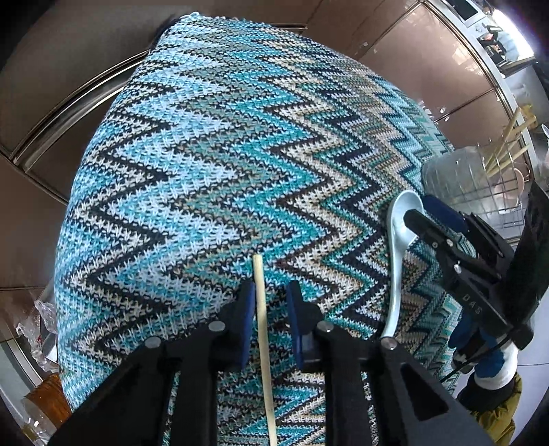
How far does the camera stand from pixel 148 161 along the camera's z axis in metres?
0.111

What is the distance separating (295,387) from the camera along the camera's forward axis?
11.9cm

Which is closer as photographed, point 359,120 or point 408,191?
point 408,191

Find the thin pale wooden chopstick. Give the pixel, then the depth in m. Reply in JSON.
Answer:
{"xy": [262, 329], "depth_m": 0.116}

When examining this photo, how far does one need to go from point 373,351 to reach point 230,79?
204 millimetres

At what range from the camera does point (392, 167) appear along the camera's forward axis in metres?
0.191

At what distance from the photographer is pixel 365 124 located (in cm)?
18.8

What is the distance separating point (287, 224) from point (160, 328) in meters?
0.102

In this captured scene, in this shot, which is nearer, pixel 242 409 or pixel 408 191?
pixel 242 409

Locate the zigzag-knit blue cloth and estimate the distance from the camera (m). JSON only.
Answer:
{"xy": [205, 154], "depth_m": 0.125}

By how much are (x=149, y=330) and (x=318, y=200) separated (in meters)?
0.140

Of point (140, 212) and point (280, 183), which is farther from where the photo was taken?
point (280, 183)

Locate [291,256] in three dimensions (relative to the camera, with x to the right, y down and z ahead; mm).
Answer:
(13, 16, 134)

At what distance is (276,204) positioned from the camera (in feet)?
0.448

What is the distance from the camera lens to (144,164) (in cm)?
11.0

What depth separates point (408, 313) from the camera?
168mm

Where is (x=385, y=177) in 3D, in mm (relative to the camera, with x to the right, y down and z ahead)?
(113, -54, 182)

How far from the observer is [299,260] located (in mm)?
136

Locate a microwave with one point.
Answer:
[463,8]

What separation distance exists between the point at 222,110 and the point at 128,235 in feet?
0.352
